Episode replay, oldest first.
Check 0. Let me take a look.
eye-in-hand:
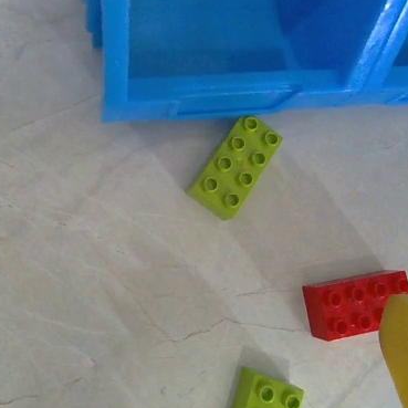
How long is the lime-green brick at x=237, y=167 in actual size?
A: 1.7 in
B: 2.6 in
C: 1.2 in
B: 2.6 in

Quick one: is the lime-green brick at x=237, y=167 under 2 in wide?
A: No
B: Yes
B: Yes

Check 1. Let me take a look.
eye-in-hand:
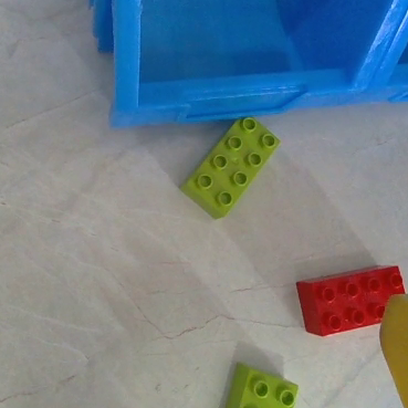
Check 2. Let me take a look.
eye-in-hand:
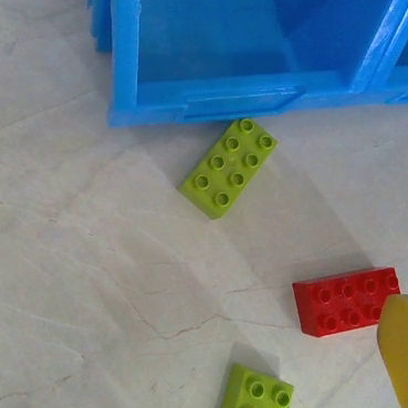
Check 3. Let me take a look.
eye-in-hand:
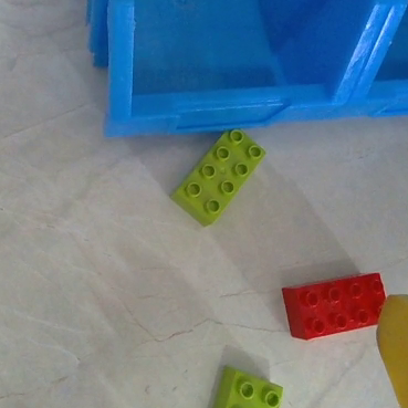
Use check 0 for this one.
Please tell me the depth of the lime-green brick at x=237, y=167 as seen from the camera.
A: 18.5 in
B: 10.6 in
B: 10.6 in

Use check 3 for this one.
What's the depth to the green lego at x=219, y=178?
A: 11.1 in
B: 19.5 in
A: 11.1 in

